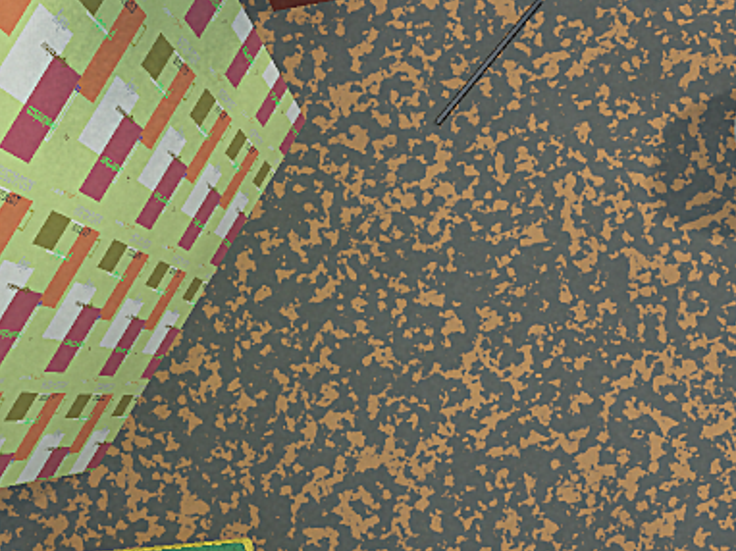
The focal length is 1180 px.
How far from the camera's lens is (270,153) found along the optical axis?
57.8cm

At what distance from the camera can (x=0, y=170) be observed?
33.3cm

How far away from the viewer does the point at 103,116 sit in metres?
0.38

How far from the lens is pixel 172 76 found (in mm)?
410

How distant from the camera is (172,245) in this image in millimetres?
513

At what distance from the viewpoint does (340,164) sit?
23.76 inches

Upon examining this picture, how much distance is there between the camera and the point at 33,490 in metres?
0.60

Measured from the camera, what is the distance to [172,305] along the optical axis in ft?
1.85

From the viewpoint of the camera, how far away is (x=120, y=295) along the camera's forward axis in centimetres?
48.5
